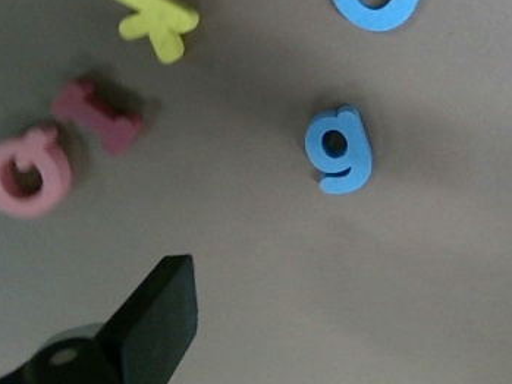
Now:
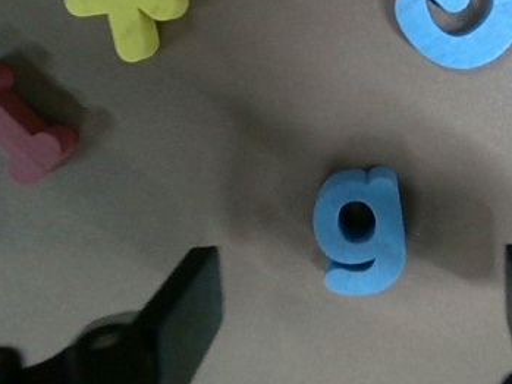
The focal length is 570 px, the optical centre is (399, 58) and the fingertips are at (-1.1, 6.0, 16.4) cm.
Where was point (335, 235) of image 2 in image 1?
[321, 154]
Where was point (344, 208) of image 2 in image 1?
[324, 135]
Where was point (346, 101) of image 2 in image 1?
[314, 64]
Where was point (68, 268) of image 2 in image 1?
[150, 209]
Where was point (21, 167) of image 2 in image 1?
[108, 145]
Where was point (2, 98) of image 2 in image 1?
[89, 101]
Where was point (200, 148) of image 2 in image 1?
[223, 114]
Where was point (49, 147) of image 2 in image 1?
[125, 128]
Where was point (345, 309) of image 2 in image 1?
[338, 206]
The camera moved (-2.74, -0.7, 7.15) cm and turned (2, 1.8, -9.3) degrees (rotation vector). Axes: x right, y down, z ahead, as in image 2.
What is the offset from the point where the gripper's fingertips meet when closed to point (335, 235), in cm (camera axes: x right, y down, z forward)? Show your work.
In image 1: (321, 154)
Lens distortion: small
With the camera's turn undone = (321, 154) rotated by (-2, -1.8, 9.3) degrees = (286, 160)
Parallax in y = 160 - 235 = -75 px
Pixels from centre = 160 - 58 = 102 px
Depth = (focal length * move down - pixels from centre * move ahead) / parallax = (570 * (-0.7) - 102 * 7.15) / (-75) = (-399 - 729.3) / (-75) = -1128.3 / (-75) = 15.0 cm
Right of the camera = (x - centre x) * depth / focal length = (335 - 399) * 15.0 / 570 = -1.7 cm
Down from the camera = (y - centre y) * depth / focal length = (235 - 58) * 15.0 / 570 = 4.7 cm
From the fingertips = (right, down, depth) - fingertips = (-1.7, 4.7, 15.0) - (-1.1, 6.0, 16.4) = (-0.6, -1.3, -1.4) cm
Would closing now pinch that exact spot? maybe
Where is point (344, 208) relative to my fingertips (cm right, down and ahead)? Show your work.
In image 1: (324, 135)
Lens distortion: small
With the camera's turn undone = (324, 135) rotated by (-2, -1.8, 9.3) degrees = (292, 141)
Parallax in y = 141 - 208 = -67 px
Pixels from centre = 141 - 58 = 83 px
Depth = (focal length * move down - pixels from centre * move ahead) / parallax = (570 * (-0.7) - 83 * 7.15) / (-67) = (-399 - 593.45) / (-67) = -992.45 / (-67) = 14.8 cm
Right of the camera = (x - centre x) * depth / focal length = (344 - 399) * 14.8 / 570 = -1.4 cm
Down from the camera = (y - centre y) * depth / focal length = (208 - 58) * 14.8 / 570 = 3.9 cm
From the fingertips = (right, down, depth) - fingertips = (-1.4, 3.9, 14.8) - (-1.1, 6.0, 16.4) = (-0.3, -2.1, -1.6) cm
Would closing now pinch that exact spot? no
